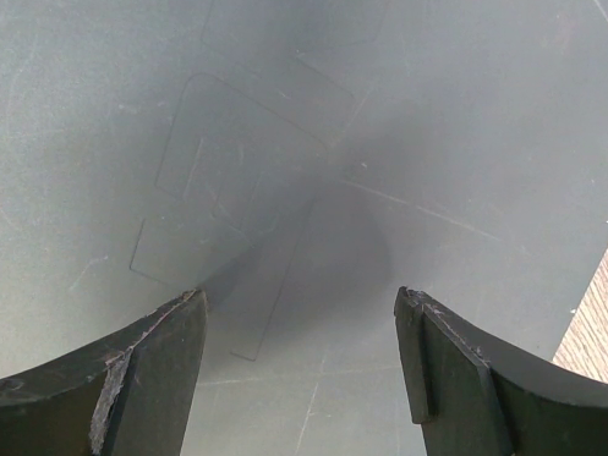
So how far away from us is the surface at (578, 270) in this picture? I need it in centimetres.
Looks like 18.2 centimetres.
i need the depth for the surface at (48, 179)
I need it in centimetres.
13.3 centimetres.
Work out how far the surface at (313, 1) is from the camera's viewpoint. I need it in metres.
The depth is 0.137 metres.
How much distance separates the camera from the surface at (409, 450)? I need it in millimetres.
Roughly 186 millimetres.
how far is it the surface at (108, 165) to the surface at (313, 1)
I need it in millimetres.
I'd say 74 millimetres.
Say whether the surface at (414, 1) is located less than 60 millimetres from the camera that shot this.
no
